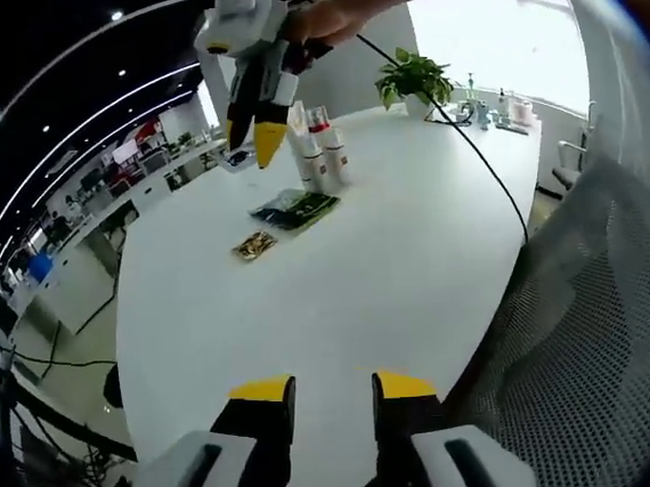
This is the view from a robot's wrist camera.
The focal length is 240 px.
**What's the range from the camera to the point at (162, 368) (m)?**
0.216 m

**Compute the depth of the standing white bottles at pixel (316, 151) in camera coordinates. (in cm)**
41.3 cm

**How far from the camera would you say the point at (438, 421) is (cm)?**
6.0 cm

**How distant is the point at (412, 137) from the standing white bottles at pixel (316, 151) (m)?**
0.457 m

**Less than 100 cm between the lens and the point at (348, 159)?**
yes

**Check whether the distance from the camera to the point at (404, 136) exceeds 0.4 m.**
yes

